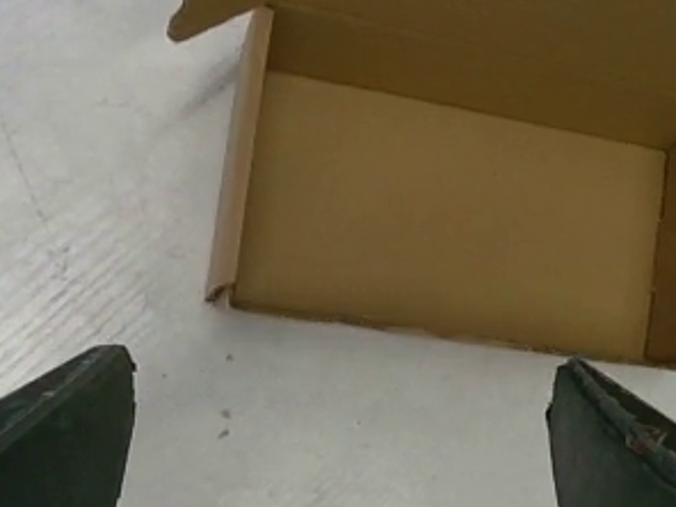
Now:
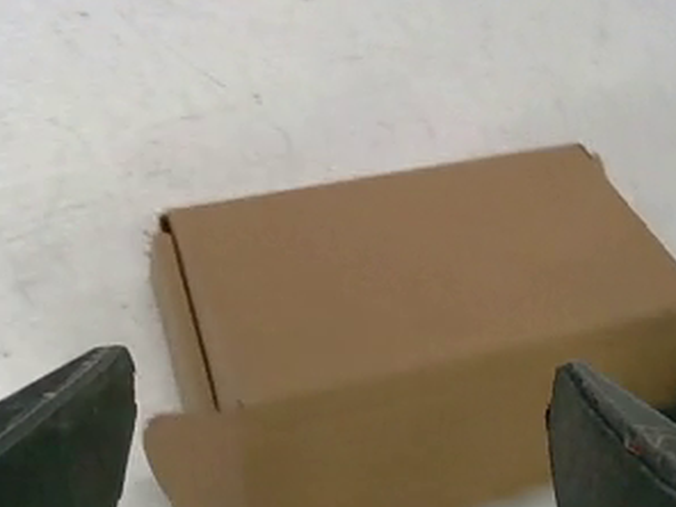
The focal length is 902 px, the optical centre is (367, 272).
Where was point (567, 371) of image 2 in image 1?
on the gripper
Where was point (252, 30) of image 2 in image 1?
out of view
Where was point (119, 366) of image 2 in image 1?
on the gripper
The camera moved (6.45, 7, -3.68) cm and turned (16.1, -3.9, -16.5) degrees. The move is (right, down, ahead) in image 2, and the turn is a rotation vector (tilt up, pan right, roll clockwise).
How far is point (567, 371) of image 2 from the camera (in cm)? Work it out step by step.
Match in image 1: it moves with the camera, so can't triangulate
Depth by eye ≈ 13.9 cm
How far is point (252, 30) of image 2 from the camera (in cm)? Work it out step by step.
Match in image 1: out of view, so can't triangulate
Depth by eye ≈ 40.0 cm
